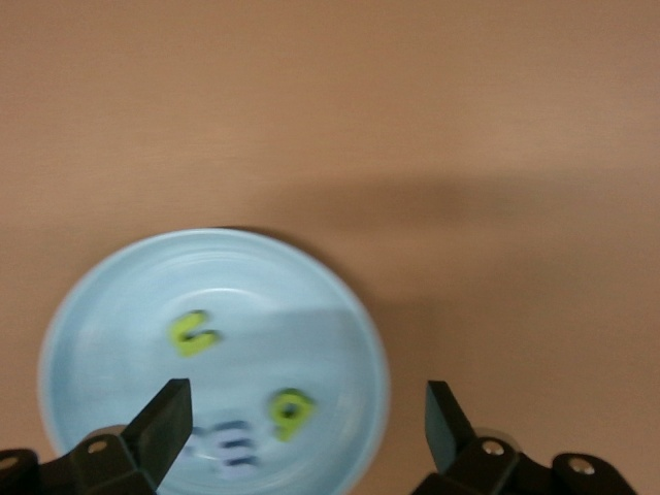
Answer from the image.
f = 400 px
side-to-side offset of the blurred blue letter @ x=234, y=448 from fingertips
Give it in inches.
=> Maybe 2.2 in left.
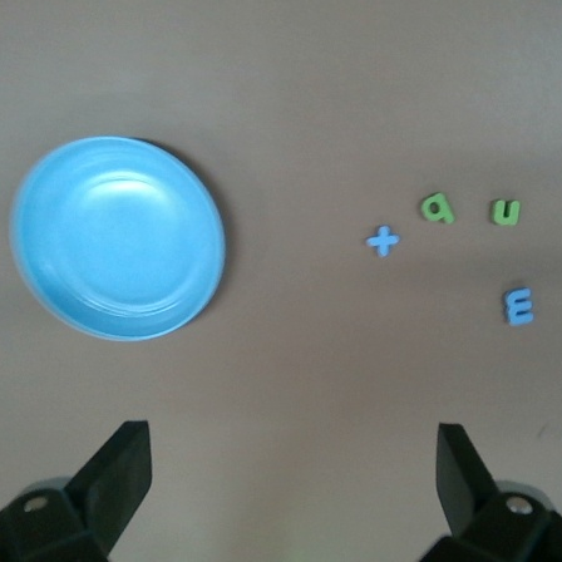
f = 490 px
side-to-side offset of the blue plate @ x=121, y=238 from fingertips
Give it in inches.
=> Maybe 7.5 in left.
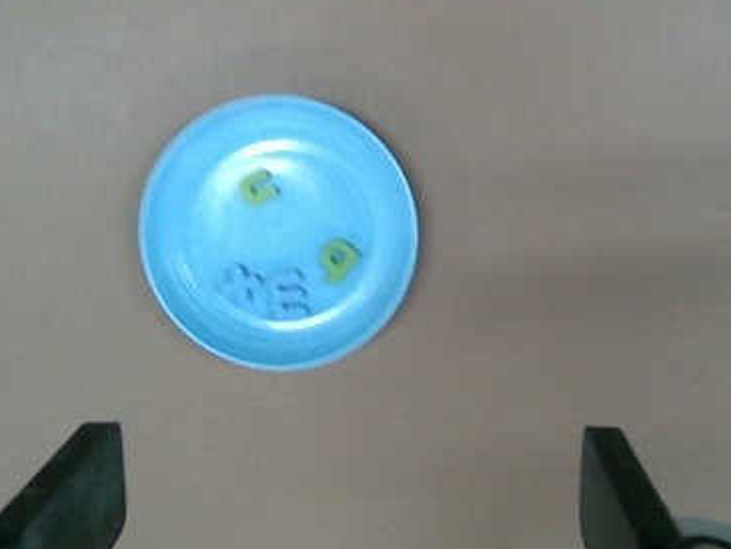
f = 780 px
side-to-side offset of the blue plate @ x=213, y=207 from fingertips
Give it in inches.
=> Maybe 5.1 in left.
